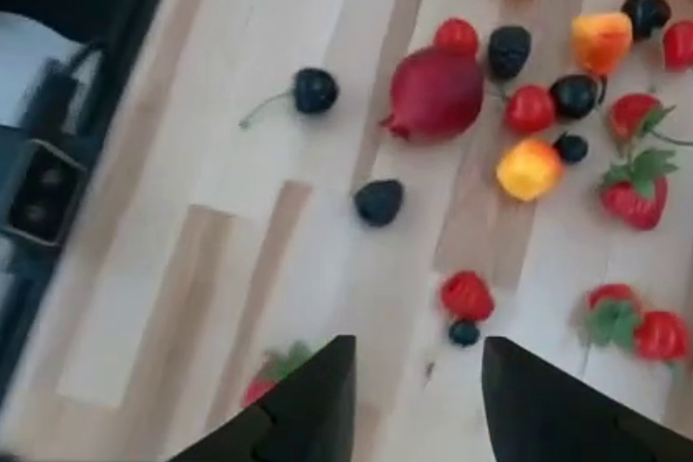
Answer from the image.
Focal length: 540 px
Is it false that the red strawberry seen at 466,299 sits left of the photo's centre?
(1) yes
(2) no
(1) yes
Taking image rows numbered from the bottom, is the row of the blueberry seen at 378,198 minus the row of the red strawberry seen at 466,299 negative or positive?
(1) positive
(2) negative
(1) positive
